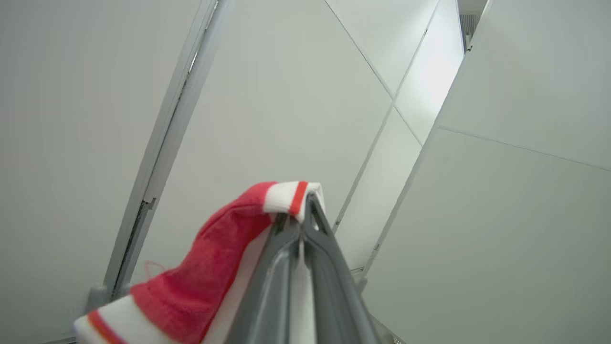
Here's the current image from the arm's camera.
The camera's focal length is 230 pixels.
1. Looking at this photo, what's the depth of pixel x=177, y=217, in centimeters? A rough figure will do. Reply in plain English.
Seen from the camera, pixel x=177, y=217 lies at a depth of 68 cm.
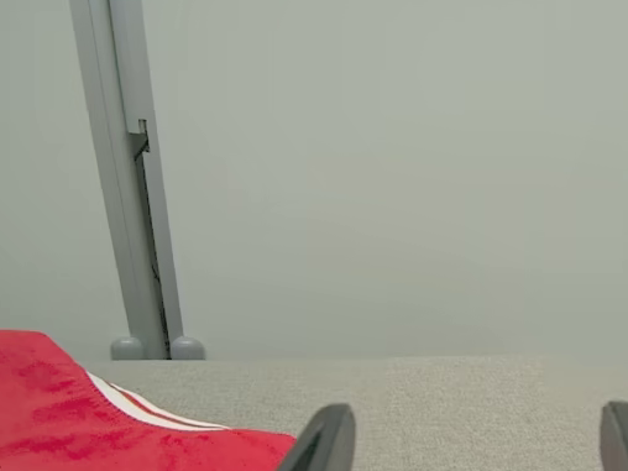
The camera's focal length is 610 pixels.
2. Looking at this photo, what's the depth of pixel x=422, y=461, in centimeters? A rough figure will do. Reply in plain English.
Seen from the camera, pixel x=422, y=461 lies at a depth of 34 cm.
